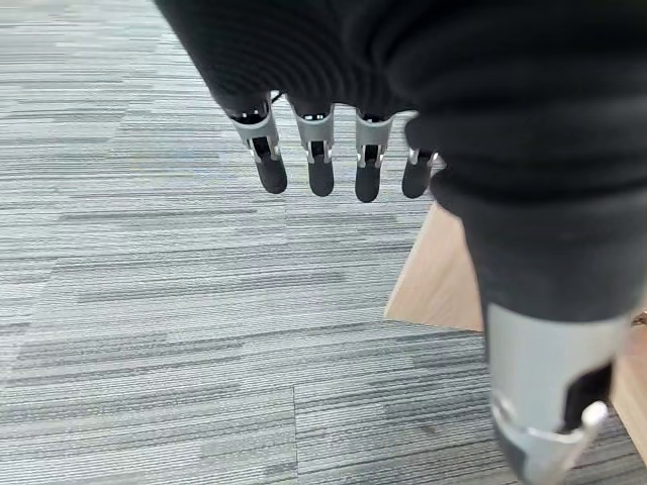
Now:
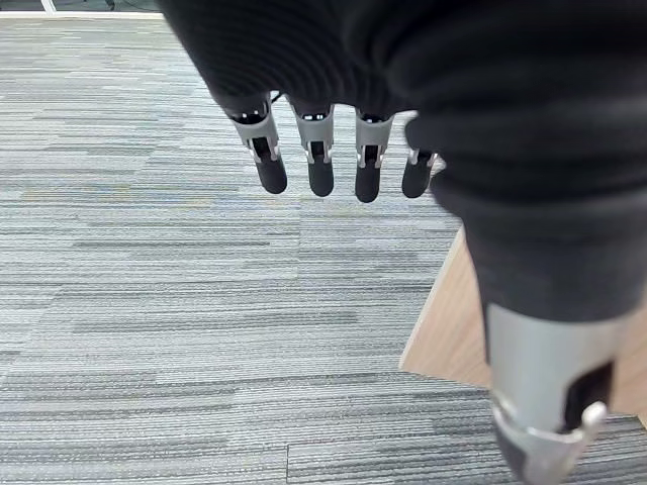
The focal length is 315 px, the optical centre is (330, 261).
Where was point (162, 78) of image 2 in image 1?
[120, 32]
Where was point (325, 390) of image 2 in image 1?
[320, 339]
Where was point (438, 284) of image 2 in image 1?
[417, 244]
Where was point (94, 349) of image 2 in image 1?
[103, 316]
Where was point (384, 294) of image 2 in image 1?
[368, 255]
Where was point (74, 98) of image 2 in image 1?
[28, 58]
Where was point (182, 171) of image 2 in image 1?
[158, 137]
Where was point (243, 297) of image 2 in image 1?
[237, 263]
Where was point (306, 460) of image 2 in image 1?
[310, 395]
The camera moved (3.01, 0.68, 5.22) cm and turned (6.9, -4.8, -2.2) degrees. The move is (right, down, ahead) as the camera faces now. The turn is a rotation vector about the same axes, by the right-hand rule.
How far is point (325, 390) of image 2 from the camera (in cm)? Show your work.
Same point in image 1: (320, 339)
Lens distortion: small
With the camera's turn undone = (320, 339) rotated by (-6.9, 4.8, 2.2) degrees = (343, 381)
Shift in x = 343 - 325 = 18 px
Pixels from centre = 343 - 330 = 13 px
Depth = (focal length · move right - pixels from centre · move ahead) / shift = (315 · 3.01 - 13 · 5.22) / 18 = (948.15 - 67.86) / 18 = 880.29 / 18 = 48.9 cm
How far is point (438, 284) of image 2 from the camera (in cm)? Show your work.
Same point in image 1: (417, 244)
Lens distortion: small
With the camera's turn undone = (417, 244) rotated by (-6.9, 4.8, 2.2) degrees = (446, 286)
Shift in x = 446 - 438 = 8 px, too small to triangulate
Depth by eye ≈ 32.4 cm
